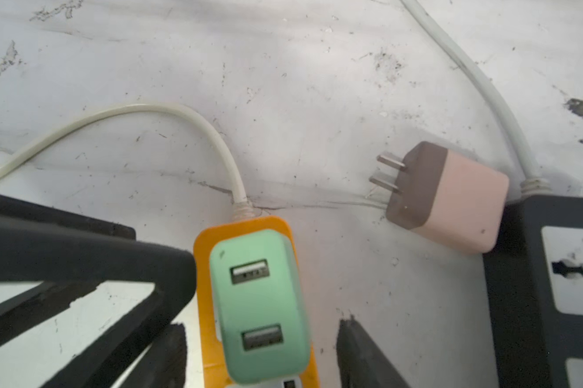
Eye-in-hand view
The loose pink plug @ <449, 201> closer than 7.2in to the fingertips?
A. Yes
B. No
A
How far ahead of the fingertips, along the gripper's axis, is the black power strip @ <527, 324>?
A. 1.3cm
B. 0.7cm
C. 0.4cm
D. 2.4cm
D
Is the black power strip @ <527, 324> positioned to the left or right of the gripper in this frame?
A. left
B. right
B
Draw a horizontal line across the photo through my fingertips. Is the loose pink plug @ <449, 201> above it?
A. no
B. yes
B
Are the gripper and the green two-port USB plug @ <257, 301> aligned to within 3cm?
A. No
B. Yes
B
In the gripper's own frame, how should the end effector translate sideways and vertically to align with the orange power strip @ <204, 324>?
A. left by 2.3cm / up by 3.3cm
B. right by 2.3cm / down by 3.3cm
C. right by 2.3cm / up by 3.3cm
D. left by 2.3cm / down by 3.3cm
D
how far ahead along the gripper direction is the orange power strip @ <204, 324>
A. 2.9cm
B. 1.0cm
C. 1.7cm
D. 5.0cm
A
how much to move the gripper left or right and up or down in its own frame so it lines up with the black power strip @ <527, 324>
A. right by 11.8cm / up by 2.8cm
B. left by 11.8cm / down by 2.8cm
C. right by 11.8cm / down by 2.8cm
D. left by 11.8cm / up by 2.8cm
C
